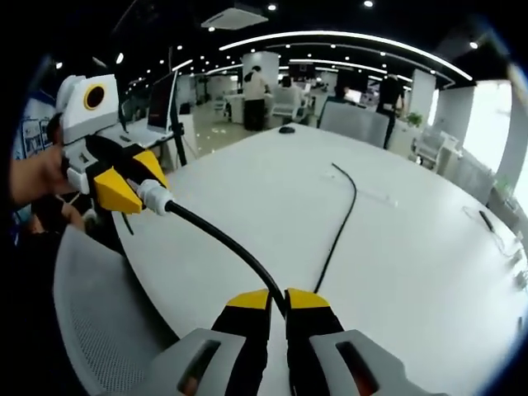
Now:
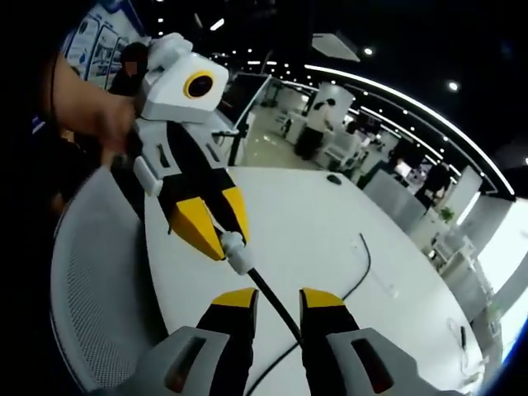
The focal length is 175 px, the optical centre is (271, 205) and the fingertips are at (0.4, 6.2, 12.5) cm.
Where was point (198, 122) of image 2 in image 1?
[108, 125]
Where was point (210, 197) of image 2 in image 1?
[121, 164]
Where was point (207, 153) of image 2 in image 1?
[119, 140]
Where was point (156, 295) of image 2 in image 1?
[152, 302]
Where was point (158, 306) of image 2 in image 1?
[156, 309]
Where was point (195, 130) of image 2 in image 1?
[107, 132]
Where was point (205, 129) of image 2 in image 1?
[117, 128]
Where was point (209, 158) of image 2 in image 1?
[120, 143]
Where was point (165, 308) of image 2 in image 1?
[163, 307]
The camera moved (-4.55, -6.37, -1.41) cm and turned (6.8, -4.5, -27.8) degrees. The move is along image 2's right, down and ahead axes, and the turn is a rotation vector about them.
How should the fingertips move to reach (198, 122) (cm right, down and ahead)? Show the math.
Same point in image 1: (108, 125)
Lens distortion: too large to triangulate
Depth by eye ≈ 13.8 cm
Right of the camera ≈ -6.8 cm
Down from the camera ≈ -7.7 cm
Offset = (right, down, depth) - fingertips = (-6.8, -7.7, 13.8) - (0.4, 6.2, 12.5) = (-7.2, -13.9, 1.3) cm
Between the fingers? no
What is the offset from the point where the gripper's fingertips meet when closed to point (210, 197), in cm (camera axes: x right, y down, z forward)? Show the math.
Same point in image 1: (121, 164)
Lens distortion: too large to triangulate
Depth by eye ≈ 13.1 cm
Right of the camera ≈ -4.8 cm
Down from the camera ≈ -0.6 cm
Offset = (right, down, depth) - fingertips = (-4.8, -0.6, 13.1) - (0.4, 6.2, 12.5) = (-5.2, -6.8, 0.6) cm
Between the fingers? no
